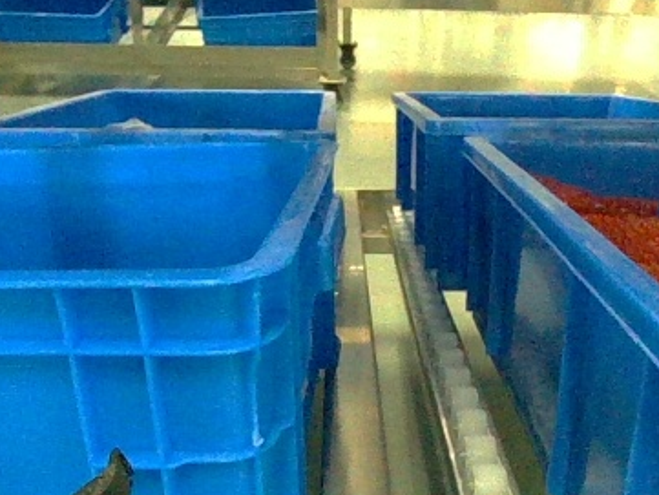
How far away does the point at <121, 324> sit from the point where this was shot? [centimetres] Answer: It's 26.2 centimetres away.
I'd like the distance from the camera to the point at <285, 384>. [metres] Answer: Approximately 0.299 metres.
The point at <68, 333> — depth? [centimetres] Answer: About 26.0 centimetres from the camera.
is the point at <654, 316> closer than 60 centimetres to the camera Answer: yes
